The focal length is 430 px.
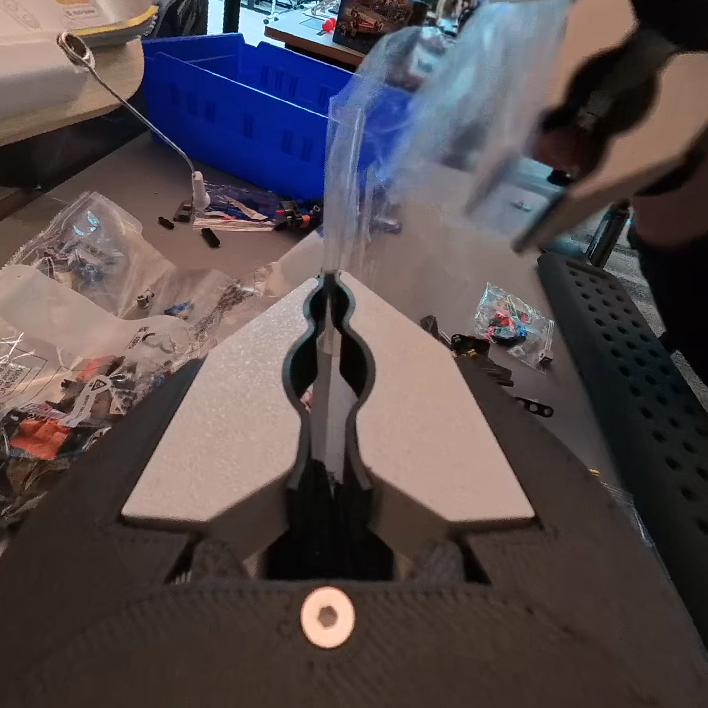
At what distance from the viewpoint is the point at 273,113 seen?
0.40 meters

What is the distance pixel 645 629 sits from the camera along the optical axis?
5.7cm

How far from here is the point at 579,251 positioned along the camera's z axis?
56.7cm

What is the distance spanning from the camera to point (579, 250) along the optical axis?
1.859ft

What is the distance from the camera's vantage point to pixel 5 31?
125mm

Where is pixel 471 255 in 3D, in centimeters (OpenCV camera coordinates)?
(13.5, -11.8, 49.3)

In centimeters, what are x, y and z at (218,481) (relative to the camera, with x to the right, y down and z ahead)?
(-2.2, 2.0, 6.9)

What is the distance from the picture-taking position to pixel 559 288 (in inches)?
18.14

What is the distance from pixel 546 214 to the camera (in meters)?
0.16

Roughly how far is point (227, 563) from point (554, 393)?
353 mm

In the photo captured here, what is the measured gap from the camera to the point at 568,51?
6.11 inches

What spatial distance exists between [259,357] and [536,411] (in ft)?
0.96

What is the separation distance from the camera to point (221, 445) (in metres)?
0.07

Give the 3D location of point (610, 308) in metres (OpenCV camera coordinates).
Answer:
(0.259, -0.050, 0.446)
